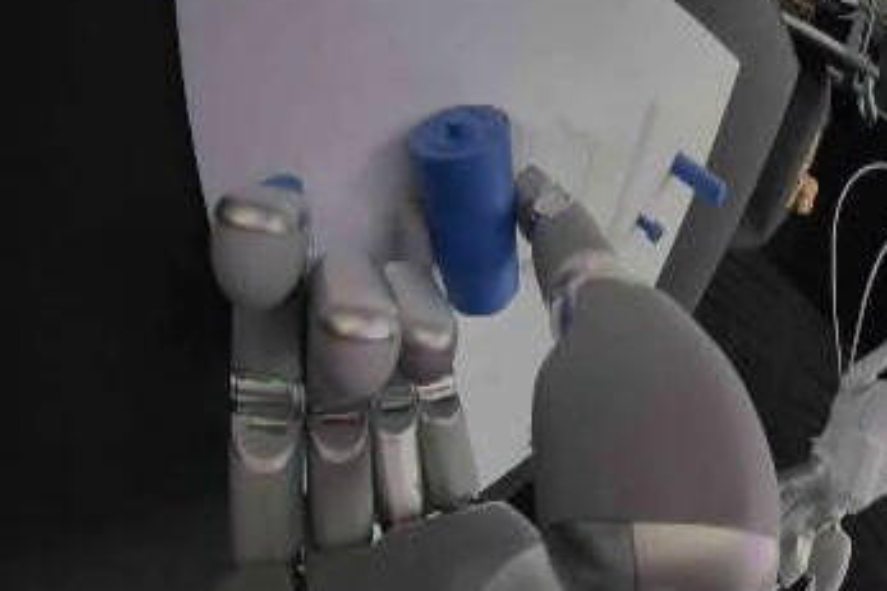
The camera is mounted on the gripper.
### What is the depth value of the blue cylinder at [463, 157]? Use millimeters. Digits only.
97

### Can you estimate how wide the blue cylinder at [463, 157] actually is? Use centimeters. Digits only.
3.0

